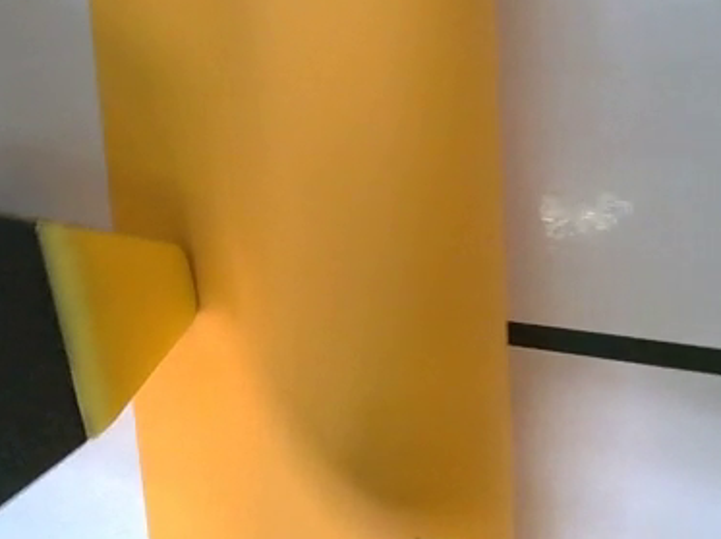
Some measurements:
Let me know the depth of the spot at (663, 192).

118 millimeters.

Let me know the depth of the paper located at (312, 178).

138 millimeters.

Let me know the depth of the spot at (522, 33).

123 millimeters.

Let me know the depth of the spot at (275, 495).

148 millimeters.

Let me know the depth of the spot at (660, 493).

122 millimeters.

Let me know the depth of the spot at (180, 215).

149 millimeters.

